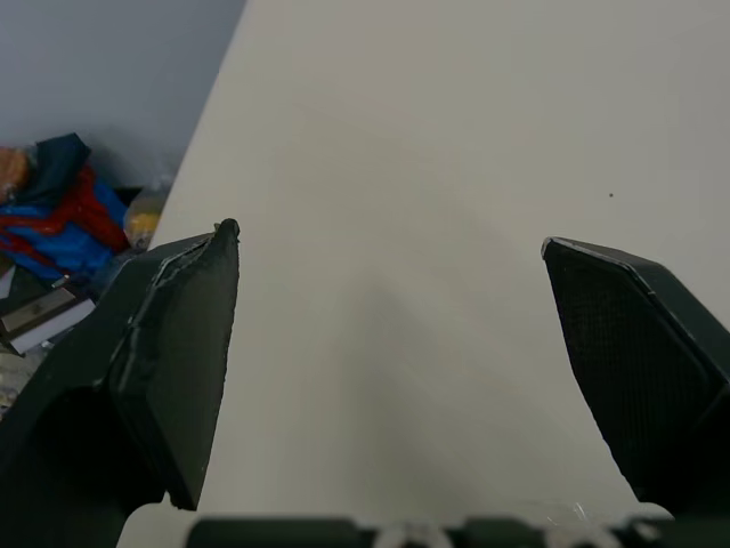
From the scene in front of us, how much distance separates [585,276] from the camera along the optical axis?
3.26 inches

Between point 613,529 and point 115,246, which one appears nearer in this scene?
point 613,529

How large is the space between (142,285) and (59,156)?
3.311 feet

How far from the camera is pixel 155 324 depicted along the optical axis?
5.9 cm

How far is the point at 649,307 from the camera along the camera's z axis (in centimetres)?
6.5

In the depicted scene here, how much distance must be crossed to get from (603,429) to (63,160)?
3.405ft

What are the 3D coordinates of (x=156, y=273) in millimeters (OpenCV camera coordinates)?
(-31, 0, 67)

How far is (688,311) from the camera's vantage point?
63mm

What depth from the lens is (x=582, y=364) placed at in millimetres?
84

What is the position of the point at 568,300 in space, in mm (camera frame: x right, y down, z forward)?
(41, 6, 90)

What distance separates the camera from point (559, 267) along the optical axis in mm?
94

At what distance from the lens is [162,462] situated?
0.060m

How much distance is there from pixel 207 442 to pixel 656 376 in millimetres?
70

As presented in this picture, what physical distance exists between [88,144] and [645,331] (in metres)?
1.067

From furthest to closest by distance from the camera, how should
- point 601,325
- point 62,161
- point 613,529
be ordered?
point 62,161 → point 601,325 → point 613,529

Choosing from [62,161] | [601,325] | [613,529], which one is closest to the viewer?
[613,529]

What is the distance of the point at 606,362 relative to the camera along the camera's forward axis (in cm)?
7.6

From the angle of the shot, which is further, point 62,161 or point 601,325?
point 62,161

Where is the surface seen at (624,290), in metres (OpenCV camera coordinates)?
(0.042, 0.003, 0.071)

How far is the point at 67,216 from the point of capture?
86.9cm
